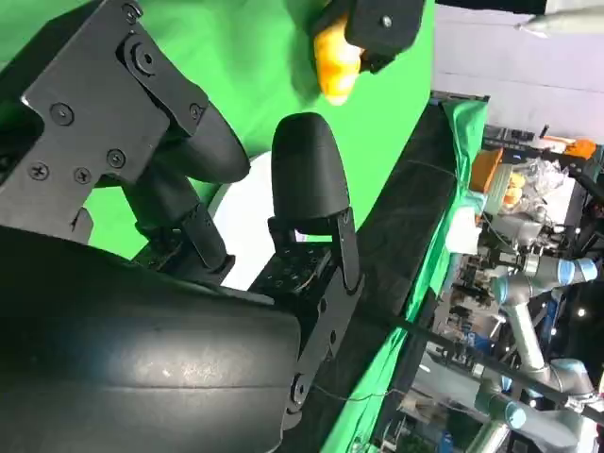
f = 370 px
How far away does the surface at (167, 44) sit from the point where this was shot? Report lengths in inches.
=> 9.2 inches
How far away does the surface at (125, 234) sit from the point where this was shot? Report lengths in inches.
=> 9.7 inches
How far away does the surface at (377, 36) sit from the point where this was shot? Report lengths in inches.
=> 10.6 inches
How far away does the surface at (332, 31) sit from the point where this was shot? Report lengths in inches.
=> 12.6 inches
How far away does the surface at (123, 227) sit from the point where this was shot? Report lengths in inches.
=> 9.5 inches
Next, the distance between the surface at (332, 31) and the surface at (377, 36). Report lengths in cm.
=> 6.5 centimetres
